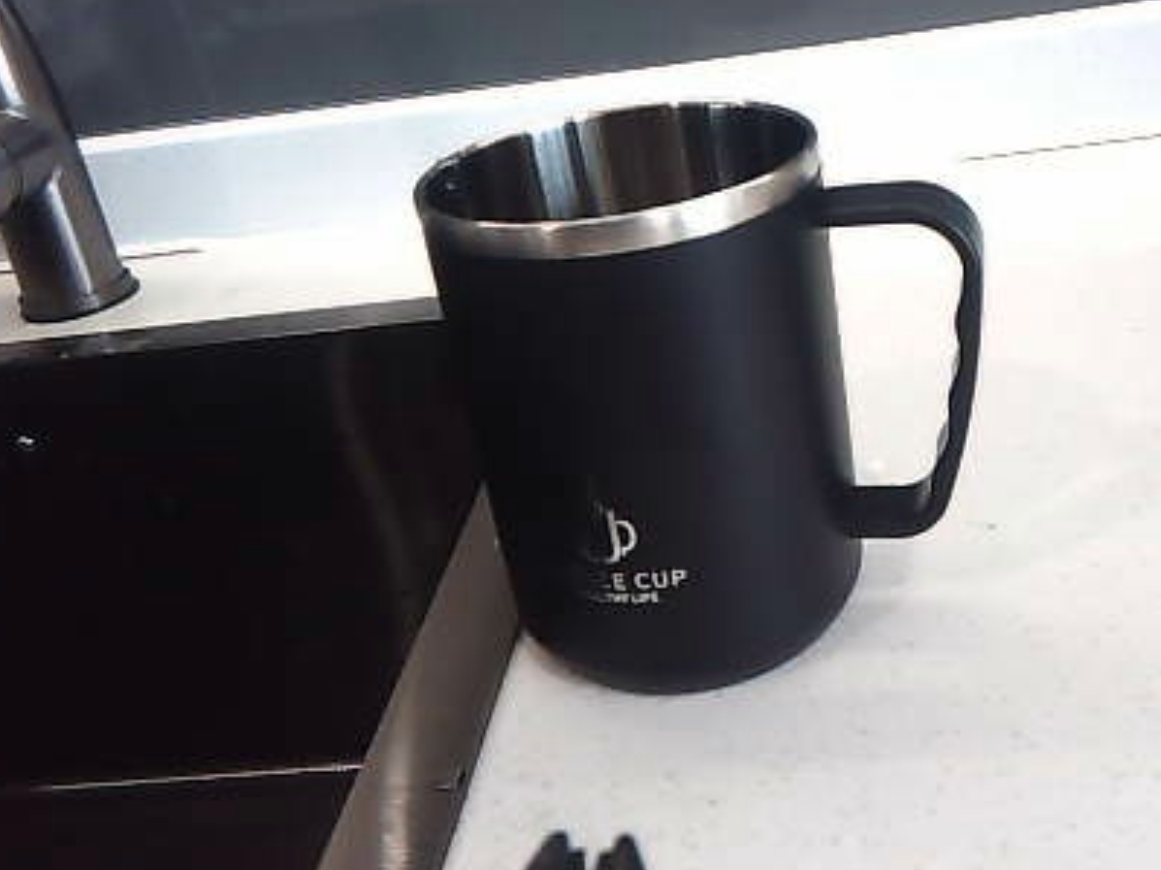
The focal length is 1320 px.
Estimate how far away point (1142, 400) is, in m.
0.378
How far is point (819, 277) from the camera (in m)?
0.269
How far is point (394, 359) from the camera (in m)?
0.493
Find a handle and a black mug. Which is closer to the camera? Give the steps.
Handle: pixel (883, 510), depth ≈ 29.2 cm
Black mug: pixel (629, 257), depth ≈ 23.7 cm
Comparison: 23.7 < 29.2
Closer: black mug
